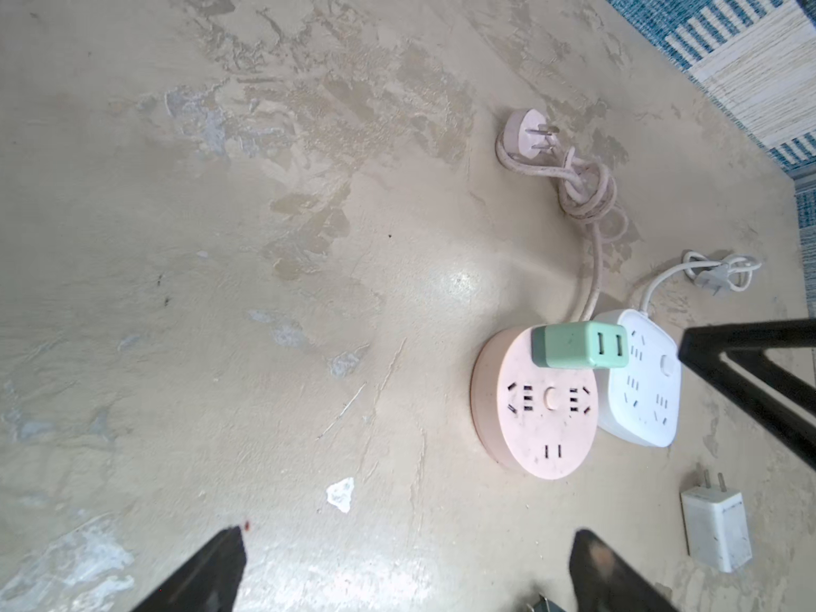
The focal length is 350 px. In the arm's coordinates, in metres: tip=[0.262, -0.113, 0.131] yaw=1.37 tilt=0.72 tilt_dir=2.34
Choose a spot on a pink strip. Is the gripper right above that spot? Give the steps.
Pink strip: at (540, 423)
Going straight down, the gripper lands at: (307, 424)
Offset right in the picture ≈ 0.152 m
Offset up in the picture ≈ -0.008 m
Picture right, in the arm's axes = (cos(yaw), sin(yaw)) = (cos(1.37), sin(1.37)) = (0.199, 0.980)
Picture up, in the arm's axes = (-sin(yaw), cos(yaw)) = (-0.980, 0.199)
Move = offset right × picture right + offset up × picture up = 0.152 × (0.199, 0.980) + (-0.008) × (-0.980, 0.199) = (0.038, 0.147) m
Target = tip + move = (0.262, -0.113) + (0.038, 0.147) = (0.300, 0.034) m
Distance to move = √(0.038² + 0.147²) = 0.152 m
Lined up (within 0.02 m)? 0.152 ≥ 0.02, so no
